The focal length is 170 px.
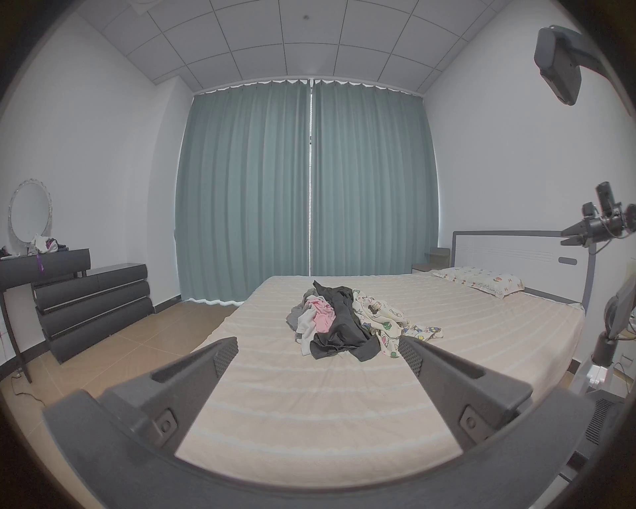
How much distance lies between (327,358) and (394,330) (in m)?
0.265

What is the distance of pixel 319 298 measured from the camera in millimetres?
699

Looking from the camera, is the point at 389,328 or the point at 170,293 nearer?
the point at 389,328

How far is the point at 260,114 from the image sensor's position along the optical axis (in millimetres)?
1691

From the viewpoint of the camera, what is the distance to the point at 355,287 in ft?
4.002

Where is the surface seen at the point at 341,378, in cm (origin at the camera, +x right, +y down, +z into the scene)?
(6.3, 32.0, 37.9)

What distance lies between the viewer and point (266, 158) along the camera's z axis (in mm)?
1757

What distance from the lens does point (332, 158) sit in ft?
5.850

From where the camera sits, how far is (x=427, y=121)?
69.22 inches

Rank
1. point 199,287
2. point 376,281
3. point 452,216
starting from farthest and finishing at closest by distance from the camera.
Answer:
point 199,287, point 452,216, point 376,281

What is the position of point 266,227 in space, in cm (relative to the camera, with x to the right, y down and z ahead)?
(-55.8, -30.4, 183.9)

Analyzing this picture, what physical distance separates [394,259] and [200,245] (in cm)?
234.1

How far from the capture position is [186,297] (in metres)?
1.881

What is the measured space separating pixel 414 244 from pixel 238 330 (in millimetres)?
2081

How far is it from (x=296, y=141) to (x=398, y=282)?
71.80 inches

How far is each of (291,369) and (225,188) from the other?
2.002 meters

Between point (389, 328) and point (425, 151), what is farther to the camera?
point (425, 151)

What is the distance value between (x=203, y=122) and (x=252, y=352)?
8.895 ft

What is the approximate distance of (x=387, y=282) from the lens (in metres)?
1.331

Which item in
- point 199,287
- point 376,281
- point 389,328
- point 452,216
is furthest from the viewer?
point 199,287

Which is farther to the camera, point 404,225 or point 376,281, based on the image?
point 404,225

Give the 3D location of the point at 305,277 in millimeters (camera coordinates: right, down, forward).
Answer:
(-105, 210, 1563)

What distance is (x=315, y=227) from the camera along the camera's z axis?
73.08 inches
